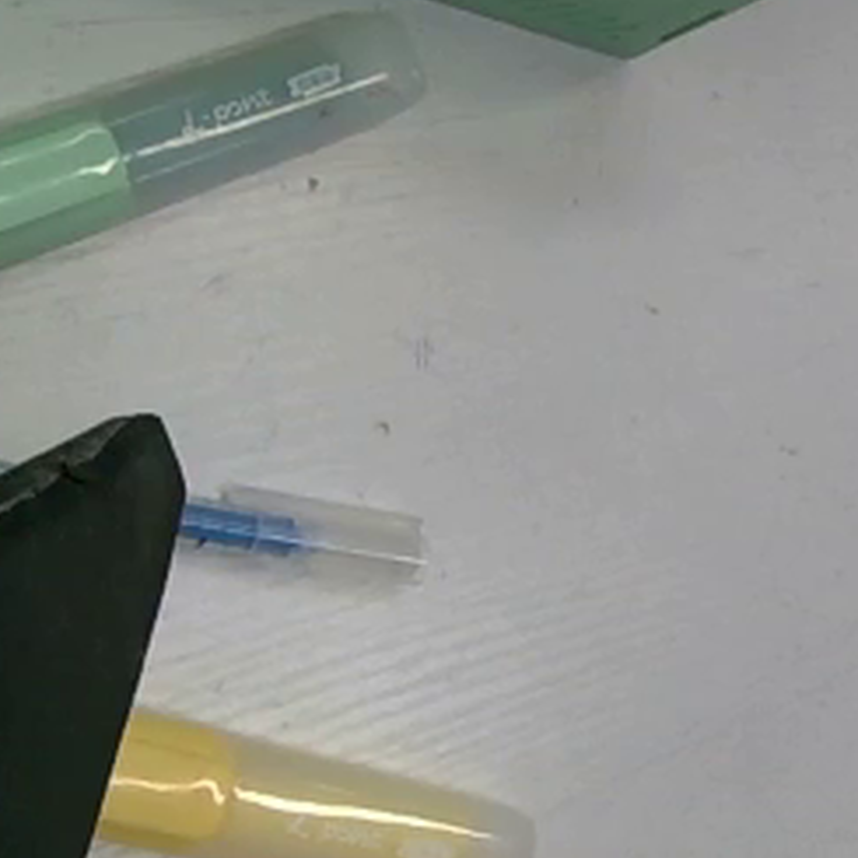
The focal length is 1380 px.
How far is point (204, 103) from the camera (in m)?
0.278
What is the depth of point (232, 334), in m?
0.288
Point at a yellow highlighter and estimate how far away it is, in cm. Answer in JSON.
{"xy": [194, 793], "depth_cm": 25.6}
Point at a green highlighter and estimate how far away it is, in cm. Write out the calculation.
Position in the image: (15, 190)
Edges: (116, 89), (160, 203)
Apparent size = √((160 - 116)² + (203 - 89)²) = 122 px
Actual size ≈ 2.4 cm
Distance = focal length × actual size / apparent size = 1380 × 2.4 / 122 = 27.1 cm
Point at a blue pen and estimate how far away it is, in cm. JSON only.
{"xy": [257, 523], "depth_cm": 28.0}
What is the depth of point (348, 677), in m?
0.293
